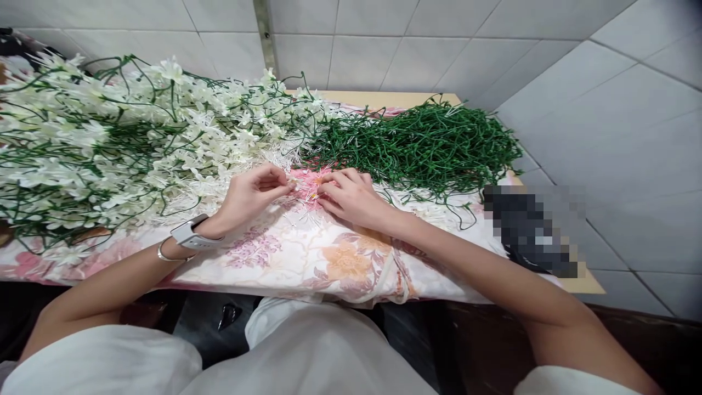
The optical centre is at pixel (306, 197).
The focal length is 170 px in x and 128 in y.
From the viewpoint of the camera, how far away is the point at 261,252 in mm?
247

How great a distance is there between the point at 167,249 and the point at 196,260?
0.209 ft

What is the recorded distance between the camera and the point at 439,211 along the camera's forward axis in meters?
0.27

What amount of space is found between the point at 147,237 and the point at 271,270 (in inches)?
7.95

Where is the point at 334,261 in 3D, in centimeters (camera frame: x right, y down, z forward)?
(3.9, 11.8, 24.0)

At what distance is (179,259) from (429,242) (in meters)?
0.30

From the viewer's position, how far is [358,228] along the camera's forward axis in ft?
0.87

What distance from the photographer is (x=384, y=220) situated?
0.22m

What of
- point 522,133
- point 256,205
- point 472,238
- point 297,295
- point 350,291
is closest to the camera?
point 256,205

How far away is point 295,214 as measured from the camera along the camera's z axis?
10.89 inches

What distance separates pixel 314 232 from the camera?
262 millimetres

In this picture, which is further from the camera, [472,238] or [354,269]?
[472,238]

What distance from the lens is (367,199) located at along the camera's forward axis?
0.22 meters

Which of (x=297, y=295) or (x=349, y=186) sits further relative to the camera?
(x=297, y=295)

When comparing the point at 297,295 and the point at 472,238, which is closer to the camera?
the point at 472,238

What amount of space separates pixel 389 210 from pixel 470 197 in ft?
0.63

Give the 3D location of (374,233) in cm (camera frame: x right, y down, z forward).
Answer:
(10.2, 7.1, 26.0)

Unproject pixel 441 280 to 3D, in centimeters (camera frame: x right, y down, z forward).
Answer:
(18.2, 14.7, 23.3)

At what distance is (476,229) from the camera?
10.61 inches

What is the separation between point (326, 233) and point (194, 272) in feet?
0.64

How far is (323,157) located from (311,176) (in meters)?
0.05

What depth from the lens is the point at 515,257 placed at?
237 millimetres

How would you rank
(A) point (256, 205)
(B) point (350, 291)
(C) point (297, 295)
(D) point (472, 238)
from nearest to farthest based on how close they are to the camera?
(A) point (256, 205) → (B) point (350, 291) → (D) point (472, 238) → (C) point (297, 295)
